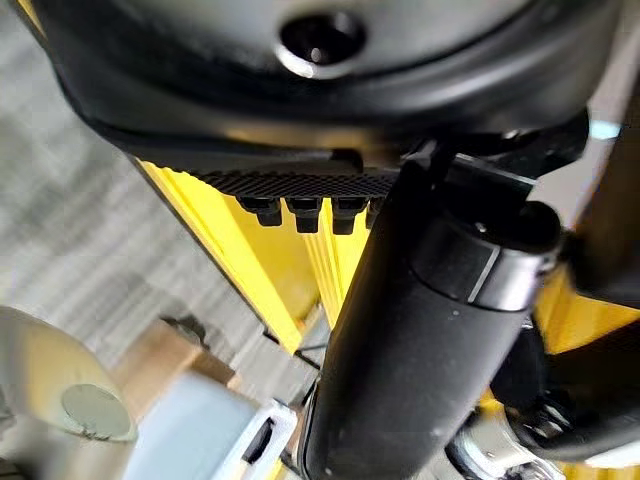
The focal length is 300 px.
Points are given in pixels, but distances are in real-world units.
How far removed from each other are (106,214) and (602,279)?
34.84 inches

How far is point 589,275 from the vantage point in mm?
150

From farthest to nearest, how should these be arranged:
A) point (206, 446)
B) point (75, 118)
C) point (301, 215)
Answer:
point (206, 446) > point (75, 118) > point (301, 215)

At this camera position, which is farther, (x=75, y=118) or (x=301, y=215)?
(x=75, y=118)

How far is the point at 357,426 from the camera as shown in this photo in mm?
74

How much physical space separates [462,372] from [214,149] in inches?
2.66

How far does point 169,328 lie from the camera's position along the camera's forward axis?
3.044ft

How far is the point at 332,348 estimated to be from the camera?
0.264 ft

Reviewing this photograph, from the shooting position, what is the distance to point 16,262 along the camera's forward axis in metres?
0.603

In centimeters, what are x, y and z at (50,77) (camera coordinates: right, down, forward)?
(-52.3, -32.1, 55.1)

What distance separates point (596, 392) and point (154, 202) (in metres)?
0.916

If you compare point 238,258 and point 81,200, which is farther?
point 238,258

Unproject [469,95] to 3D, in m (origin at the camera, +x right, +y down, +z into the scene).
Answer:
(0.020, -0.024, 0.046)

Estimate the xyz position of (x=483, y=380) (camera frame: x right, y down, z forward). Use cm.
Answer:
(3.3, 2.8, 6.6)

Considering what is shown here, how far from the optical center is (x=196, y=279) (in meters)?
1.023

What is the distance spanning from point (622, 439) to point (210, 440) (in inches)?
34.21

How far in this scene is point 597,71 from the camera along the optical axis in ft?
0.148

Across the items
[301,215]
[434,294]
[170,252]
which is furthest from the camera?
[170,252]

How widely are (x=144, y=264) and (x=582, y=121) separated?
0.980 metres

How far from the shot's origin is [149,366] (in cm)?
86.2

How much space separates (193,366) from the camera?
894mm

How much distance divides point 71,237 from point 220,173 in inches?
32.06

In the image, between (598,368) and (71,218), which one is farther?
(71,218)
